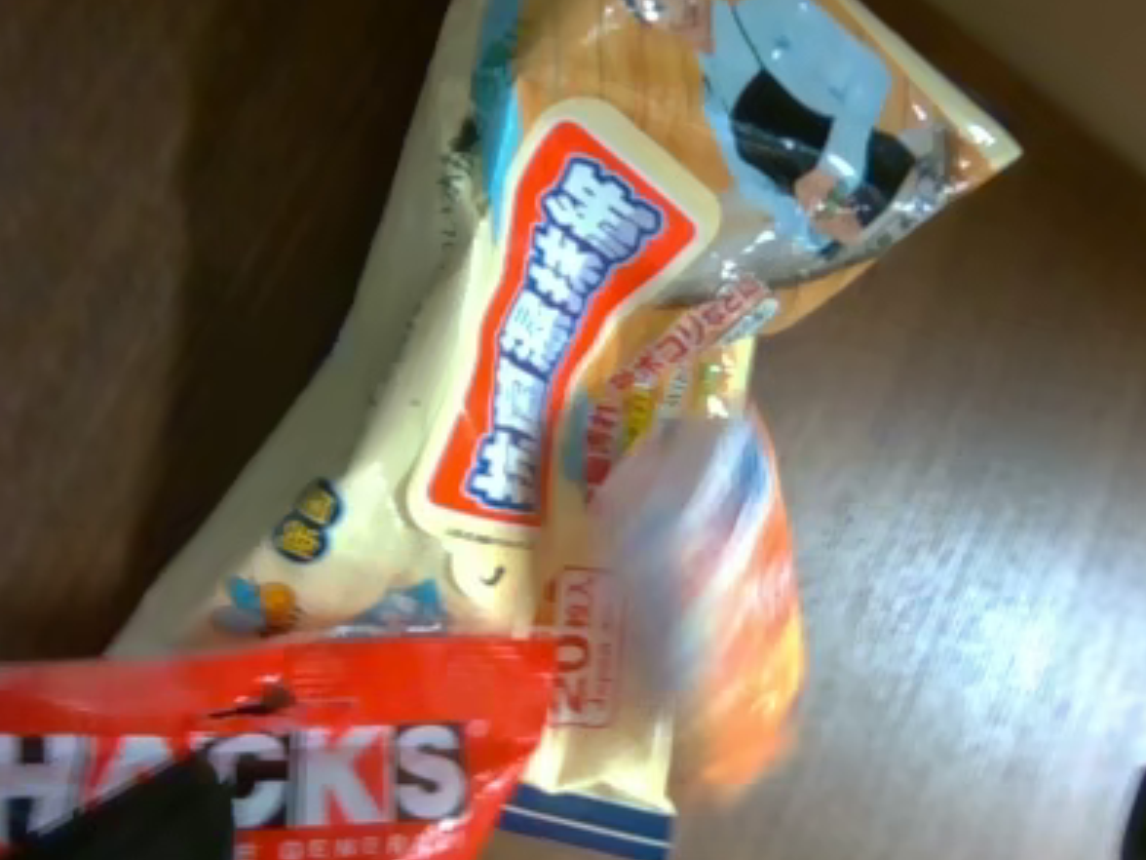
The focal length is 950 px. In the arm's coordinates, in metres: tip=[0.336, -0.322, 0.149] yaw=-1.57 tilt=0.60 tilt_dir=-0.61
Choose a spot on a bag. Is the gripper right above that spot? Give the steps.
Bag: pixel (366, 735)
Where the gripper would land: (480, 657)
Offset right in the picture ~ -0.022 m
Offset up in the picture ~ -0.014 m
Picture right, in the arm's axes = (cos(yaw), sin(yaw)) = (cos(-1.57), sin(-1.57)) = (0.001, -1.000)
Picture up, in the arm's axes = (-sin(yaw), cos(yaw)) = (1.000, 0.001)
Move = offset right * picture right + offset up * picture up = -0.022 * (0.001, -1.000) + (-0.014) * (1.000, 0.001) = (-0.014, 0.022) m
Goal = tip + move = (0.336, -0.322) + (-0.014, 0.022) = (0.322, -0.300) m
Length of the move = sqrt((-0.014)**2 + 0.022**2) = 0.026 m
Lined up (within 0.02 m)? 0.026 >= 0.02, so no
